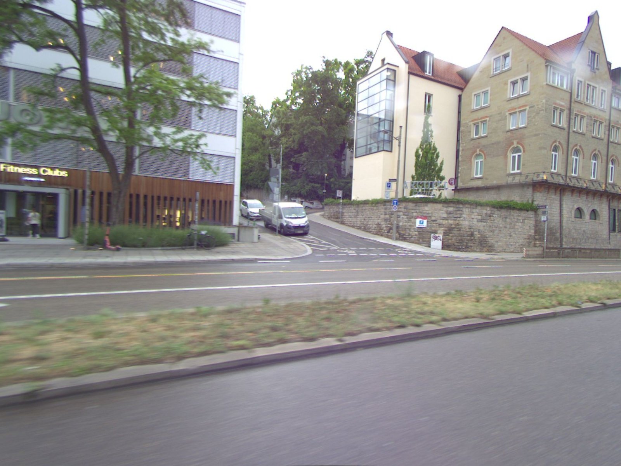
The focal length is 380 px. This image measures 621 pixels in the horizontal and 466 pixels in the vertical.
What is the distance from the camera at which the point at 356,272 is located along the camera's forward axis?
13.2 metres

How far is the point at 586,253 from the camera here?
29264 mm

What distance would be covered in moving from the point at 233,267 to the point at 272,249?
264 inches

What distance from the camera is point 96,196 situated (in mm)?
24900

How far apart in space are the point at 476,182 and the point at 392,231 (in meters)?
14.8

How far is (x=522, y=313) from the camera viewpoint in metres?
6.73

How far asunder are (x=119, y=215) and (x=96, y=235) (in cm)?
181

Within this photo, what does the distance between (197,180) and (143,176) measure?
338 centimetres

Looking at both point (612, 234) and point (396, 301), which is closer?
point (396, 301)

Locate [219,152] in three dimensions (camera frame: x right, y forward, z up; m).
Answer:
(-6.54, 28.10, 5.56)

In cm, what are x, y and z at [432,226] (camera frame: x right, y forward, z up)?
(945, 2894, 51)

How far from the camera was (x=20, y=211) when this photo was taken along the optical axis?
22.7 metres

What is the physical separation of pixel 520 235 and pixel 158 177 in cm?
2884

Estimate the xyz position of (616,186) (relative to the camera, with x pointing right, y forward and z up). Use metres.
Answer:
(32.17, 38.40, 4.73)

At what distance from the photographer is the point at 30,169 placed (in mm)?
23387

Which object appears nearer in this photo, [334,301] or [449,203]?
[334,301]

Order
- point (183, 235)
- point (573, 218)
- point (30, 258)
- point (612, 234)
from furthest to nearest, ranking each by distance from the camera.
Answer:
point (612, 234)
point (573, 218)
point (183, 235)
point (30, 258)

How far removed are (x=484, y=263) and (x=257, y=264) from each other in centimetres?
1138

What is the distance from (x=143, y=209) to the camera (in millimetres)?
28358

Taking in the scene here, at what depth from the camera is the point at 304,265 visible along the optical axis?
15.0 meters

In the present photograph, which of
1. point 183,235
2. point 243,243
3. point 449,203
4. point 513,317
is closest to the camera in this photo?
point 513,317

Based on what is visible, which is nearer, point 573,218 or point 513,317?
point 513,317

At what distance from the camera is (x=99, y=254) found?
1568 cm
